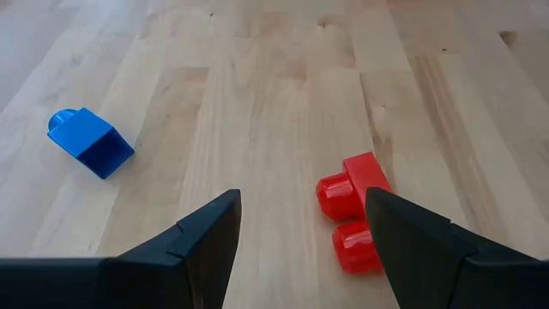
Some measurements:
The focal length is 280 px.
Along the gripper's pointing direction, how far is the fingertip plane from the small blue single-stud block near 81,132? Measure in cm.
9.1 centimeters.

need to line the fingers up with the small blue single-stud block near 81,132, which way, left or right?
Left.

